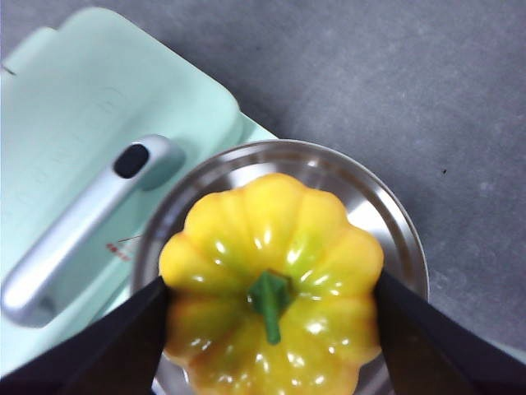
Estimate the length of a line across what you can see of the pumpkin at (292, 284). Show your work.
Physical size ≈ 6.0 cm
Opposite edges: (166, 284), (375, 284)
Size in pixels = 375 − 166 = 209 px
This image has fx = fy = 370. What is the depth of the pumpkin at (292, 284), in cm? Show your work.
Depth = focal length × physical size / size in pixels = 370 × 6.0 / 209 = 10.6 cm
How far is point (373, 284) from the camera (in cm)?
10.7
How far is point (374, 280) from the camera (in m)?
0.107
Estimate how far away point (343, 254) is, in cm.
10.6
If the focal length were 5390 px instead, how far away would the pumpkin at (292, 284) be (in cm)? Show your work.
Depth = focal length × physical size / size in pixels = 5390 × 6.0 / 209 = 154.7 cm
